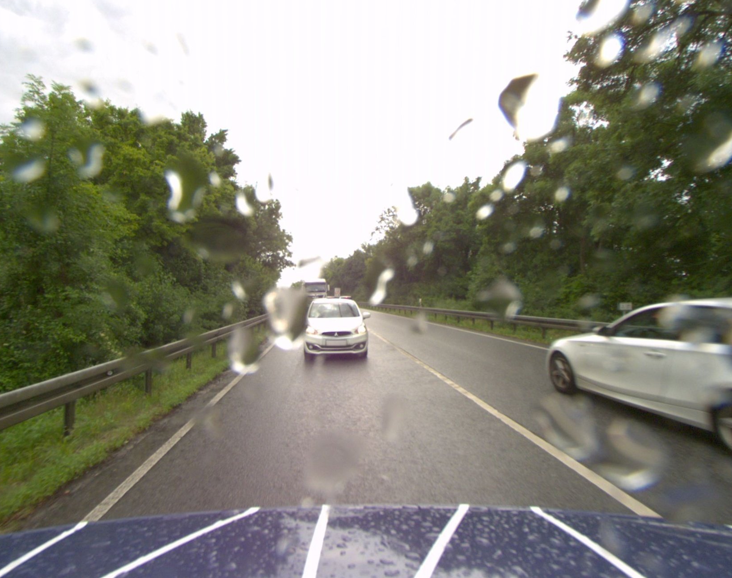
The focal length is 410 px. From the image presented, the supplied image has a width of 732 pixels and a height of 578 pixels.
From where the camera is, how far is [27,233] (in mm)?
6159

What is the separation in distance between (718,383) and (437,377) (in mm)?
4842

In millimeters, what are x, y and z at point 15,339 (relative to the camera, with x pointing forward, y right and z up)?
(5709, -5386, -774)

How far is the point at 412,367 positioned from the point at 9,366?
7.37 m

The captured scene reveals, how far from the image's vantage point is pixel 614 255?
18665 mm

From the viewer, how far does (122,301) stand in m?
9.42

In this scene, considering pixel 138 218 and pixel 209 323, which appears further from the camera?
pixel 209 323

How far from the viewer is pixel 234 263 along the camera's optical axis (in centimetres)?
2105

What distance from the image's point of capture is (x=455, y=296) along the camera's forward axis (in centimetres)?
3434

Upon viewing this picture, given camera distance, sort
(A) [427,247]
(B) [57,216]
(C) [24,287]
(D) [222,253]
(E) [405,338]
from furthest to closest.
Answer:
(A) [427,247] → (D) [222,253] → (E) [405,338] → (B) [57,216] → (C) [24,287]

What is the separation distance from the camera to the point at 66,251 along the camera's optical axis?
25.1 feet

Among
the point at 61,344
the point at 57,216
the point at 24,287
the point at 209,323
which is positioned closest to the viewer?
the point at 61,344

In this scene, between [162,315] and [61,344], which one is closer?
[61,344]

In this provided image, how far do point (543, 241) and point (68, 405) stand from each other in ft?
69.4

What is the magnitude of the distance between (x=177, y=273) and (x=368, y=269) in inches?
2113

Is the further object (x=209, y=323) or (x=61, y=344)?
(x=209, y=323)

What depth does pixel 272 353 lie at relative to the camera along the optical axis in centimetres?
1173

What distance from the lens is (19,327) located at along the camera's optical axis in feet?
19.1

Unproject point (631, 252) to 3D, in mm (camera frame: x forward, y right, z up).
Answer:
(15140, 9074, 1222)

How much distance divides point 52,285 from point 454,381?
733 centimetres

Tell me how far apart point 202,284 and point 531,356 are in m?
11.9

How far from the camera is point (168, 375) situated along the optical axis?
7.82 metres

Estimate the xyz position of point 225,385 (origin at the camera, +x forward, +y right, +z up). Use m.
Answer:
(7.67, -2.78, -1.88)
